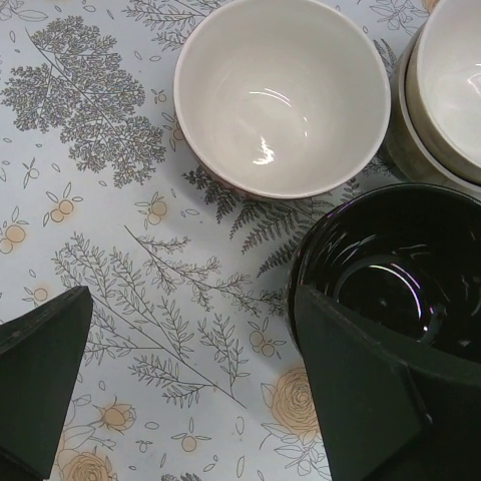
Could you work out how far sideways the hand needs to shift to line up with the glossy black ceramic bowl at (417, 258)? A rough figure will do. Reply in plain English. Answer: In the left-right direction, the glossy black ceramic bowl at (417, 258) is displaced from the claw by 12cm to the right.
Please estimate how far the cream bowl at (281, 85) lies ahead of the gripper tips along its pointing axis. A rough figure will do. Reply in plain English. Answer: Along where the gripper points, the separation between its tips and the cream bowl at (281, 85) is 17cm.
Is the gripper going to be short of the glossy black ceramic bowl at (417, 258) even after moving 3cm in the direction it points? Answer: yes
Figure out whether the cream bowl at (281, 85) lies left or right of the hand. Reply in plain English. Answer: The lateral correction needed for the cream bowl at (281, 85) is to the right.
